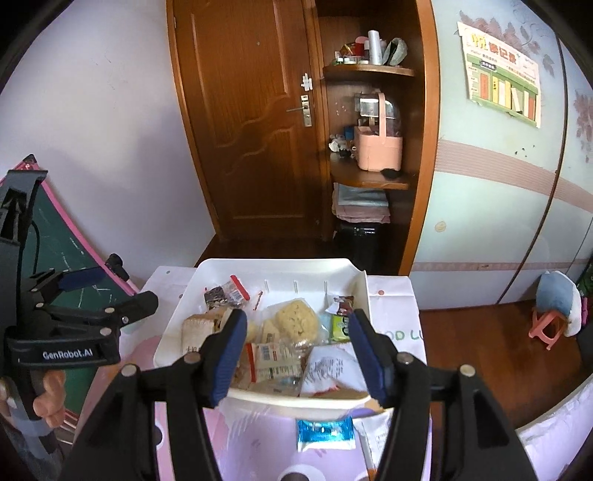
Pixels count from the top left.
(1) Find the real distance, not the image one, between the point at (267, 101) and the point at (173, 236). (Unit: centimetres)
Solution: 97.4 centimetres
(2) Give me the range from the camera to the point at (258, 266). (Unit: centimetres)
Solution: 42.1 centimetres
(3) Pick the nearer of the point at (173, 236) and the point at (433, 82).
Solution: the point at (433, 82)
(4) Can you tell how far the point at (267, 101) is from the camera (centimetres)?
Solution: 106.5 centimetres
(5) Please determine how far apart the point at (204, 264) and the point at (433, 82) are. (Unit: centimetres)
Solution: 76.7 centimetres
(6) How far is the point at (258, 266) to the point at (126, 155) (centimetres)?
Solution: 97.9 centimetres
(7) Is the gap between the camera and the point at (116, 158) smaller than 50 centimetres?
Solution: no
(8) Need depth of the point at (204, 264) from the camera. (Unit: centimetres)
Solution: 42.2 centimetres
